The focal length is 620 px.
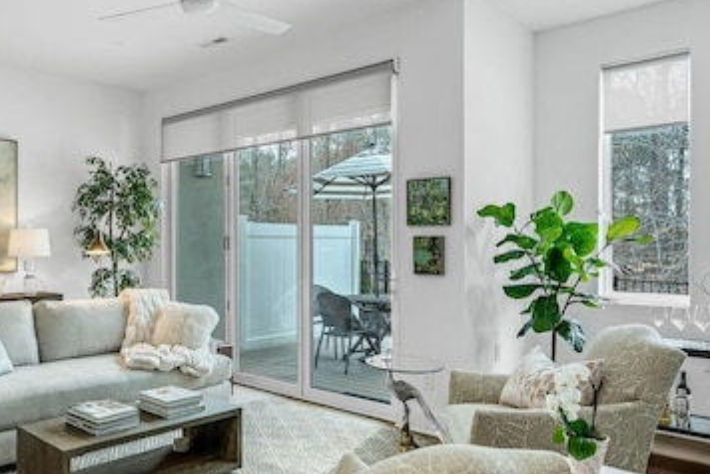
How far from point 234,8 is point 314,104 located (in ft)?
5.29

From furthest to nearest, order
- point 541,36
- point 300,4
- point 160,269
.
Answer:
point 160,269 → point 541,36 → point 300,4

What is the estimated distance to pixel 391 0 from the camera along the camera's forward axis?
4289 millimetres

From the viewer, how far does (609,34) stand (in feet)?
15.6

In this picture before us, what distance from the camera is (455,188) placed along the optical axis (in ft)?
13.7

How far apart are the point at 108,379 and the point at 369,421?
189 centimetres

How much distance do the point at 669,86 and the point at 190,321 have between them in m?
3.64

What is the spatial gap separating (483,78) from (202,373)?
108 inches

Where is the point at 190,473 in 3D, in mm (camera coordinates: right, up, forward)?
(-866, -1242, 3132)

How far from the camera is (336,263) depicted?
5.02 meters

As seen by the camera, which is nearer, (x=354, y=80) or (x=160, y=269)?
(x=354, y=80)

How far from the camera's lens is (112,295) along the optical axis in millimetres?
5616

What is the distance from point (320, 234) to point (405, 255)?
93cm

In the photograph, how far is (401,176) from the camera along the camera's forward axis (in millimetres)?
4427

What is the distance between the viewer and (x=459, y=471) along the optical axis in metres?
1.02

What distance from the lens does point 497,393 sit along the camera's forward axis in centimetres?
321

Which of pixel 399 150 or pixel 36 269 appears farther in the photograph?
pixel 36 269

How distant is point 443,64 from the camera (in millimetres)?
4218

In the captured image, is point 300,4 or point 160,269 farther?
point 160,269

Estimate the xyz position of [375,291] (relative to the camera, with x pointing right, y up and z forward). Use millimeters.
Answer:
(137, -419, 4767)

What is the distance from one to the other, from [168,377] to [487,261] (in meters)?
2.28

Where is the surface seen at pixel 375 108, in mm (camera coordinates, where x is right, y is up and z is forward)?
(127, 921, 4571)

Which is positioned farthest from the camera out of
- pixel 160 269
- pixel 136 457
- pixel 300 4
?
pixel 160 269
